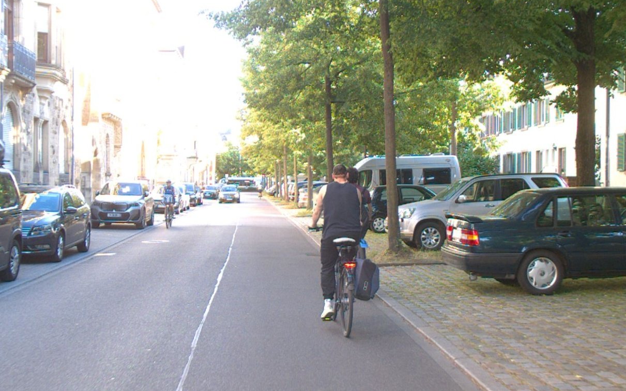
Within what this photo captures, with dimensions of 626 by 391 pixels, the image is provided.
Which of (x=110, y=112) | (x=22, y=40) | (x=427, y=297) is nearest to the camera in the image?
(x=427, y=297)

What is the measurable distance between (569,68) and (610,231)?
11.7 metres

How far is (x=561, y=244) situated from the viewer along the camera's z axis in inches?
459

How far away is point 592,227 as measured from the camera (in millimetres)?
11755

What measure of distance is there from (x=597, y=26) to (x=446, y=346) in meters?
17.4

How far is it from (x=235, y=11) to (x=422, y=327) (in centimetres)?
1072

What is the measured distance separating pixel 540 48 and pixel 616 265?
11972mm

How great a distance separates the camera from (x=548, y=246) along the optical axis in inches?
459

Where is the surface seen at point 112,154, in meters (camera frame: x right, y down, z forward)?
(-11.01, -2.14, 45.55)

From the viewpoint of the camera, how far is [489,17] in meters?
18.5

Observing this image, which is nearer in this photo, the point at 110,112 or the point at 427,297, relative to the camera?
the point at 427,297

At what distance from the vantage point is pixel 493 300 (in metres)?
11.3

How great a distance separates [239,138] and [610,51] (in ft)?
147

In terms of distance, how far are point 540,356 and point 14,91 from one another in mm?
22552

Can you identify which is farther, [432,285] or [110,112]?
[110,112]

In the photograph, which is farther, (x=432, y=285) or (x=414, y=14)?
(x=414, y=14)

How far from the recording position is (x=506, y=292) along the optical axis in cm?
1197

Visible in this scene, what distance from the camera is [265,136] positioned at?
5590 centimetres

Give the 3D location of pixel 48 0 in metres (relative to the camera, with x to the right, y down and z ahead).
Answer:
(-9.46, -6.65, 29.46)

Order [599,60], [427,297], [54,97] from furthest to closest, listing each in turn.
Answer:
[54,97] → [599,60] → [427,297]

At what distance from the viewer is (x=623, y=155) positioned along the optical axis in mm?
31555

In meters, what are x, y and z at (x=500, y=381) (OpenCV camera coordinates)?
(1.51, 1.43, 6.79)

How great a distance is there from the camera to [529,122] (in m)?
49.6
